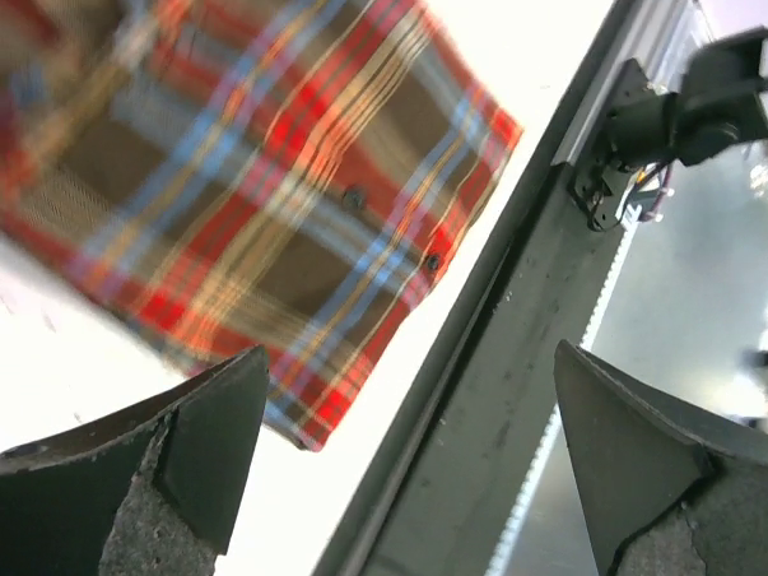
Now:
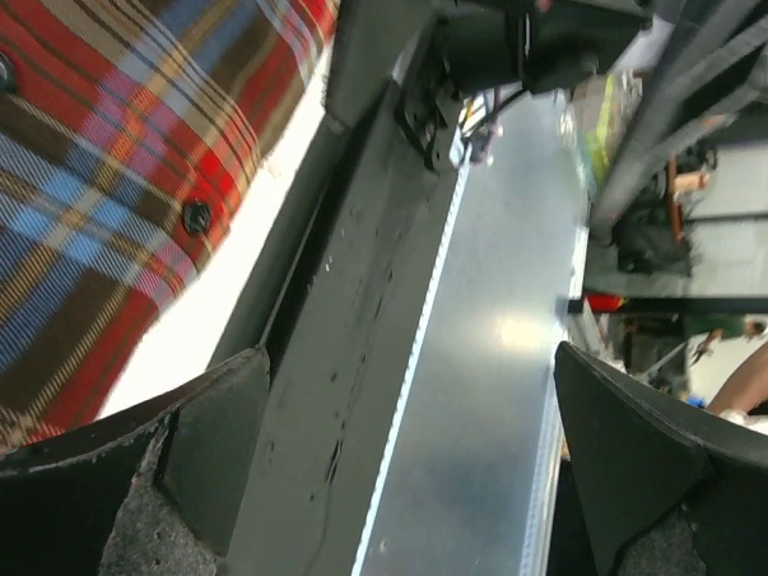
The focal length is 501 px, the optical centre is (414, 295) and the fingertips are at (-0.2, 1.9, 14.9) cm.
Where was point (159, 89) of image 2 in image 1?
[423, 193]
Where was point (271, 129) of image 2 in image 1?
[476, 210]
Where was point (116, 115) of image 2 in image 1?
[404, 208]
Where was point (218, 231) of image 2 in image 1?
[440, 271]
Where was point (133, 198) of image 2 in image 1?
[405, 251]
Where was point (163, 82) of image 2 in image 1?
[425, 189]
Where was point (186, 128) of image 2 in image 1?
[433, 213]
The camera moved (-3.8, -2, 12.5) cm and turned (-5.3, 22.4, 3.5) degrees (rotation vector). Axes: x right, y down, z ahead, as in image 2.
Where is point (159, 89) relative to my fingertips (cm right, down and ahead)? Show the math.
In image 1: (423, 193)
Lens distortion: too large to triangulate
Depth by eye ≈ 15.8 cm
Right of the camera = (x − centre x) × depth / focal length = (159 − 414) × 15.8 / 501 = -8.0 cm
Down from the camera = (y − centre y) × depth / focal length = (89 − 295) × 15.8 / 501 = -6.5 cm
From the fingertips = (right, down, depth) − fingertips = (-8.0, -6.5, 15.8) − (-0.2, 1.9, 14.9) = (-7.8, -8.4, 0.9) cm
Is that point where the fingertips would close? no
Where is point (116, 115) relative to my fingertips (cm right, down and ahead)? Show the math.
In image 1: (404, 208)
Lens distortion: small
Without the rotation = (404, 208) rotated by (5.3, -22.4, -3.5) degrees = (185, 156)
Shift in x = 185 − 116 = 69 px
Pixels from centre = 185 − 414 = -229 px
Depth = (focal length × move right − pixels from centre × move ahead) / shift = (501 × (-3.8) − (-229) × 12.5) / 69 = (-1903.8 − (-2862.5)) / 69 = 958.7 / 69 = 13.9 cm
Right of the camera ≈ -8.4 cm
Down from the camera ≈ -5.1 cm
From the fingertips = (right, down, depth) − fingertips = (-8.4, -5.1, 13.9) − (-0.2, 1.9, 14.9) = (-8.2, -7.0, -1.0) cm
Is that point where the fingertips would close? no
